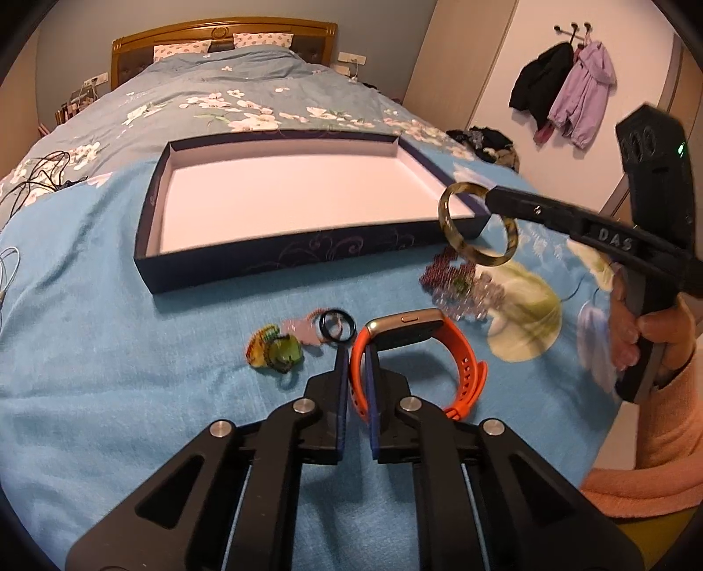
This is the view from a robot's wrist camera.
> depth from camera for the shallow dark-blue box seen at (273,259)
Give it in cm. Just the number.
16.6
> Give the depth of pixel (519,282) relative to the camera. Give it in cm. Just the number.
23.3
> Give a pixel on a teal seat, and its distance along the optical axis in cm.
can't see any teal seat
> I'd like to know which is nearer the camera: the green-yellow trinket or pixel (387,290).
green-yellow trinket
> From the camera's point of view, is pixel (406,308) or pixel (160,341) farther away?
pixel (406,308)
